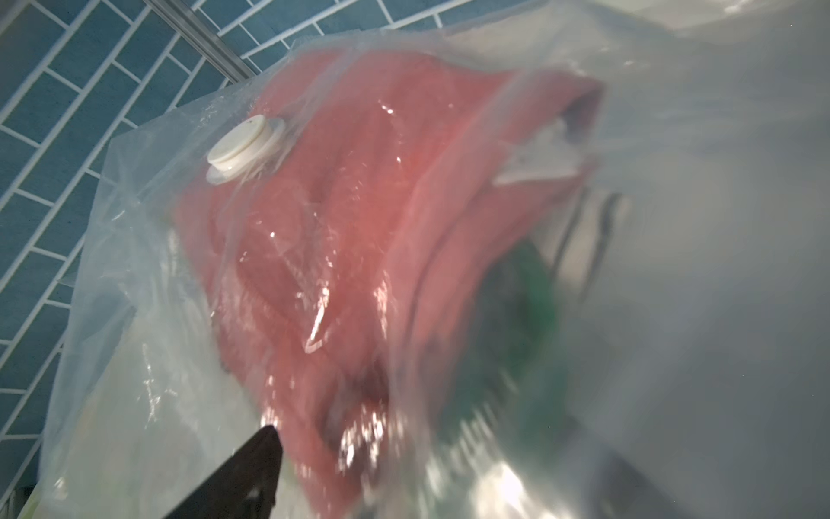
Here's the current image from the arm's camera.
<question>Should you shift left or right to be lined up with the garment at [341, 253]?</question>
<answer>Easy: left.</answer>
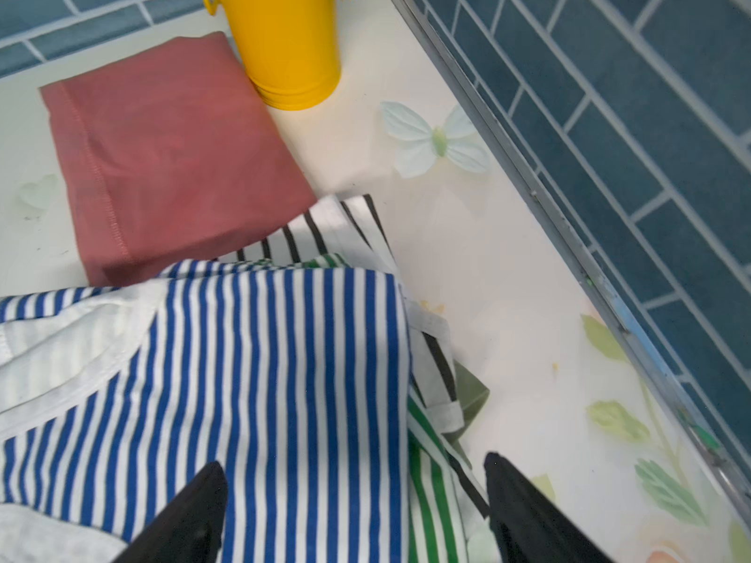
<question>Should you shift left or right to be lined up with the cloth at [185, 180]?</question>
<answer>Easy: left.</answer>
